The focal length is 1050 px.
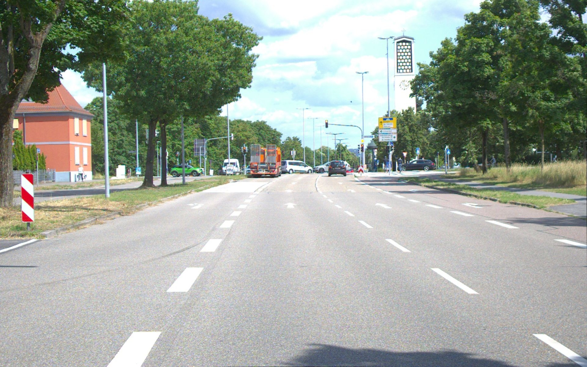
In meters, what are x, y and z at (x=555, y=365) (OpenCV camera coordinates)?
(2.01, 1.41, 8.00)

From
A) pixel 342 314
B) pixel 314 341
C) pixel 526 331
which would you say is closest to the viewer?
pixel 314 341

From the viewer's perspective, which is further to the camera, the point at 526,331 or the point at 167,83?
the point at 167,83

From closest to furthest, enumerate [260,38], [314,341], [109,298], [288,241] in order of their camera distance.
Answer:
[314,341]
[109,298]
[288,241]
[260,38]

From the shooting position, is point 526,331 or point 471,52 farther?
point 471,52

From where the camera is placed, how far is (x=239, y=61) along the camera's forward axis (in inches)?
2382

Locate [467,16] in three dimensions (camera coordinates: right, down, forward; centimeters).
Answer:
(1211, -1117, 7215)

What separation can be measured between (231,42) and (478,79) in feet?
65.6

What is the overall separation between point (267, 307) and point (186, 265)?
4775mm

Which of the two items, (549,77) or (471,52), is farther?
(471,52)

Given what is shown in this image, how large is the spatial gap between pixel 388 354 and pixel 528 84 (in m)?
45.4

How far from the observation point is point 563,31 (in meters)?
51.1

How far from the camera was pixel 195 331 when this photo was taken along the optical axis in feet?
31.0

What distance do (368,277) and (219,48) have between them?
49.0 m

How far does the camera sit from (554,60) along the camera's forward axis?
52467mm

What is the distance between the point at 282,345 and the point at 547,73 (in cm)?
4581

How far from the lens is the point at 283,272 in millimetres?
14554

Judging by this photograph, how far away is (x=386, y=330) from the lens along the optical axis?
9.55m

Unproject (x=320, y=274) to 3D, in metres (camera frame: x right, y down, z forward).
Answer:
(0.40, 1.28, 14.21)

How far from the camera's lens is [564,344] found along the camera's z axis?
9.00 m

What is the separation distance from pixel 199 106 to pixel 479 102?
69.6 feet

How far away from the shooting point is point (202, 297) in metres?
11.8

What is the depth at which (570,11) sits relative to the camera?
51.0 metres
